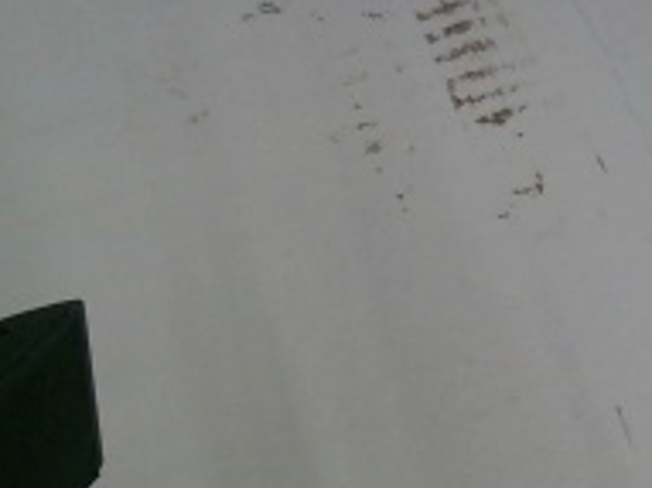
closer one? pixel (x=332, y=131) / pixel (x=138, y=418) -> pixel (x=138, y=418)
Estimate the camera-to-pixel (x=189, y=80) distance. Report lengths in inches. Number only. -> 11.6
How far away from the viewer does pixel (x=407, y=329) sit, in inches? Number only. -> 10.4
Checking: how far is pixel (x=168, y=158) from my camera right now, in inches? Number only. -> 11.0
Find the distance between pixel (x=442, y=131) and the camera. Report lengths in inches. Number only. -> 11.7
